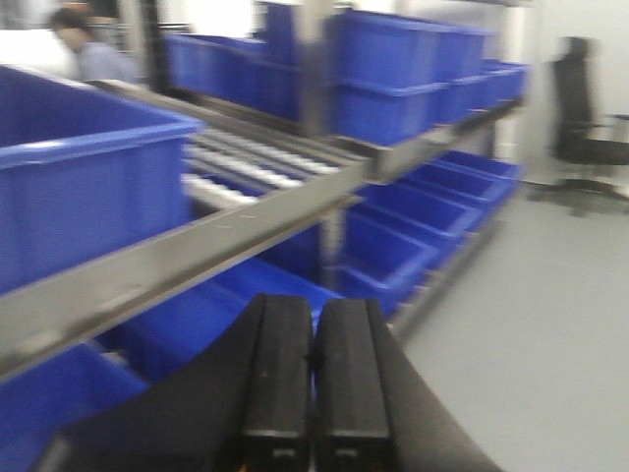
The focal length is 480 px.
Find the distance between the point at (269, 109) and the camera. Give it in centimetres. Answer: 142.7 cm from the camera.
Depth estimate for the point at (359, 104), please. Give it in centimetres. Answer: That's 128.6 cm.
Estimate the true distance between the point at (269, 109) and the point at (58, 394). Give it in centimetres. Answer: About 89.7 cm, straight-line.
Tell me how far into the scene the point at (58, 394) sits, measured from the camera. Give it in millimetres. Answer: About 943 mm from the camera.
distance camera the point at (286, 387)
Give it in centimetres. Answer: I'd estimate 8.4 cm.
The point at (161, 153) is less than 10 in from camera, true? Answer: nope
